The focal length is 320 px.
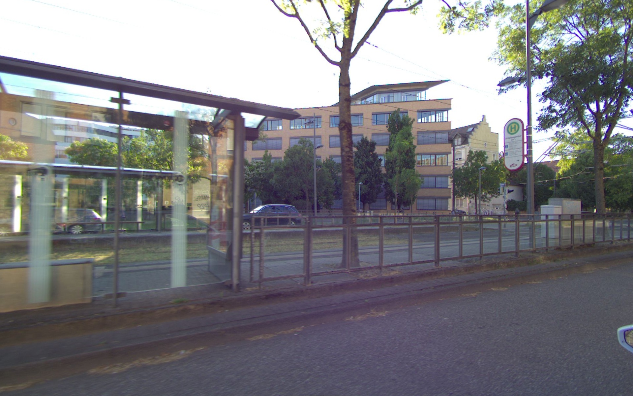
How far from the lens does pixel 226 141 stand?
4399 millimetres

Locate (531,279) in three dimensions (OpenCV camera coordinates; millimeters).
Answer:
(4383, 1560, 6685)

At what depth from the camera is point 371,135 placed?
5629 centimetres

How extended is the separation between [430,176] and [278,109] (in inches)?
2087

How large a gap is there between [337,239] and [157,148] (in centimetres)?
1655

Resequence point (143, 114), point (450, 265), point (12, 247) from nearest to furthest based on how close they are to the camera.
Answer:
point (143, 114), point (450, 265), point (12, 247)

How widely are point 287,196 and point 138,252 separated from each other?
30218 mm

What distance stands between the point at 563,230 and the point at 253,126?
9.15 metres

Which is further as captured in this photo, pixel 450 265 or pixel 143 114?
pixel 450 265

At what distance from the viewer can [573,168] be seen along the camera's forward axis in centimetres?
5878

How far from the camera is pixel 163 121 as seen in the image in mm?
5233

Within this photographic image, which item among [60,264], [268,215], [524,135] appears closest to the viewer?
[268,215]

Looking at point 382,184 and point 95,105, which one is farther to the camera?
point 382,184

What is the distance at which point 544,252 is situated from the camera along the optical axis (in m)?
8.22

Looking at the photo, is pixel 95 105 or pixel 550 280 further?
pixel 550 280

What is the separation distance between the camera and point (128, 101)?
3.63 m

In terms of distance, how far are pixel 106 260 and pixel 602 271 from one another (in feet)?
39.2

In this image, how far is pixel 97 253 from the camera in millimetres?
9409

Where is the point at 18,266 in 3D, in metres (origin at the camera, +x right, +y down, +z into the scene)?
(-6.80, 1.43, 7.35)

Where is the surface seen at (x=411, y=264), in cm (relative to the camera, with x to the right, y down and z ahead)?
(180, 119, 633)

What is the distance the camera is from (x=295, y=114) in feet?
15.1

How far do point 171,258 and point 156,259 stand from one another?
359mm

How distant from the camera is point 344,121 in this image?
19.9 ft
